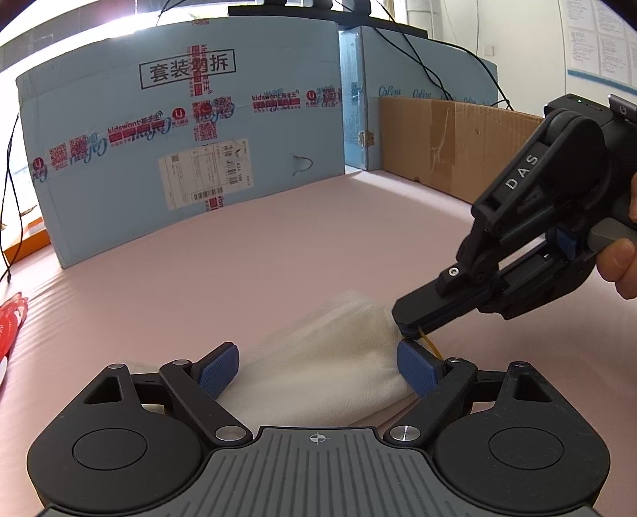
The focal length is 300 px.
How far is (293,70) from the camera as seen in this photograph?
1.185ft

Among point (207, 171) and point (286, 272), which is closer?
point (286, 272)

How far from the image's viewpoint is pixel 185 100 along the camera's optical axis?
0.999ft

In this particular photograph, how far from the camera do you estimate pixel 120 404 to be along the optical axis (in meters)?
0.063

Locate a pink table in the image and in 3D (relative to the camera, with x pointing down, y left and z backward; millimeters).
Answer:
[319, 239], at (-37, 1, -301)

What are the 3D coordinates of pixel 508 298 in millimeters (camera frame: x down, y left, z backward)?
(13, -107, -144)

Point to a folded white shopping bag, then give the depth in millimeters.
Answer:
(331,358), 152 millimeters

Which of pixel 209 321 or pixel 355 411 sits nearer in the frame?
pixel 355 411

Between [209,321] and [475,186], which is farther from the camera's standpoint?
[475,186]

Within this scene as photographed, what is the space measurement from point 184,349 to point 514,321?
23.5cm

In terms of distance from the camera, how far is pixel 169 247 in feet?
1.022

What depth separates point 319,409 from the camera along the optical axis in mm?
125

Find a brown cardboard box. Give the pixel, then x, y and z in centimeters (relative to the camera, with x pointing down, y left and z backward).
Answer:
(450,147), at (-17.9, -18.2, -35.9)

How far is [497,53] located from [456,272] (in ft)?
7.663

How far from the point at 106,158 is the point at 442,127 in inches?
17.61

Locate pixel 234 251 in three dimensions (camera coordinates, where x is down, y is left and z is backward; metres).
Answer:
(-0.025, 0.086, -0.291)

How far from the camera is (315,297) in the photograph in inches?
8.77

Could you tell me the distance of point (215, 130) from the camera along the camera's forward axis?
13.66 inches

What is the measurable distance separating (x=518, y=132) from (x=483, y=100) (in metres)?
0.462

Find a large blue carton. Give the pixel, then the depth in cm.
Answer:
(179, 159), 33.8 cm

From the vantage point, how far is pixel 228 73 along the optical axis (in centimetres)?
31.7
